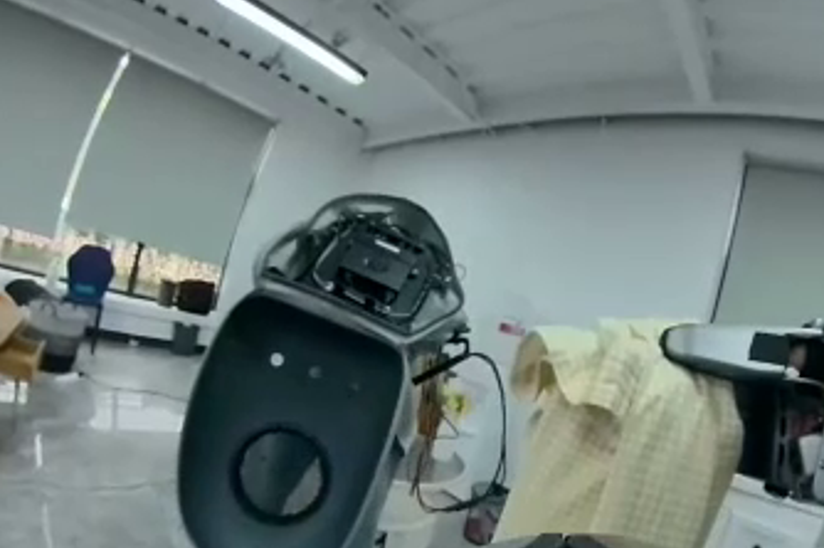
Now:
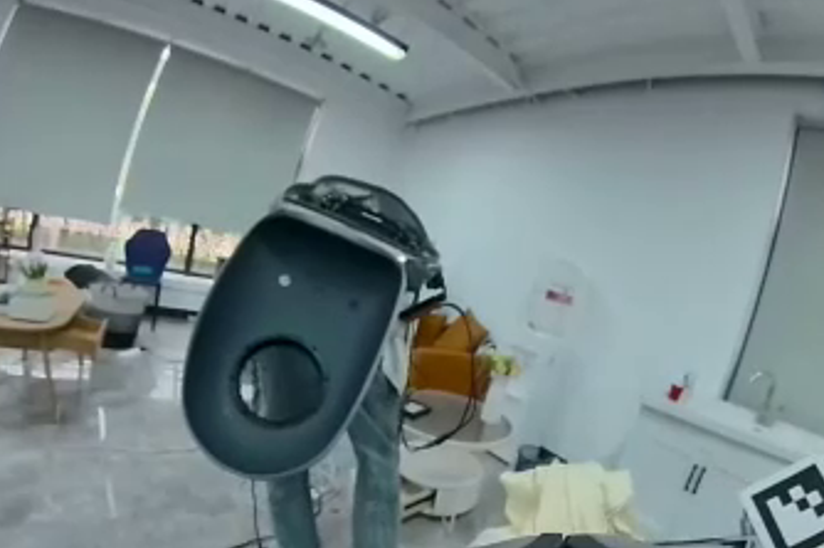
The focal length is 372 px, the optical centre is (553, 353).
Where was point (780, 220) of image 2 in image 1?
[729, 255]
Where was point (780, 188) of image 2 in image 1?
[729, 224]
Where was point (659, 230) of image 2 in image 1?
[611, 264]
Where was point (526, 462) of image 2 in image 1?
[479, 499]
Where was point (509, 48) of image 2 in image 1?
[467, 79]
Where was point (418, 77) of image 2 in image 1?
[375, 103]
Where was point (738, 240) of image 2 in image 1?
[688, 274]
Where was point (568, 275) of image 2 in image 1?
[520, 308]
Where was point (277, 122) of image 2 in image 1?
[231, 141]
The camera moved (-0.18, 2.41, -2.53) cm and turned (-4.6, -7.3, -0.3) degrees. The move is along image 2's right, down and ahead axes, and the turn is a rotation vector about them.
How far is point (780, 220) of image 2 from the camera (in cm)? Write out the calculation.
Same point in image 1: (729, 255)
Lens distortion: too large to triangulate
Estimated depth ≈ 184.7 cm
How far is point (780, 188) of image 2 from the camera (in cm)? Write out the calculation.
Same point in image 1: (729, 224)
Lens distortion: too large to triangulate
Estimated depth ≈ 178.8 cm
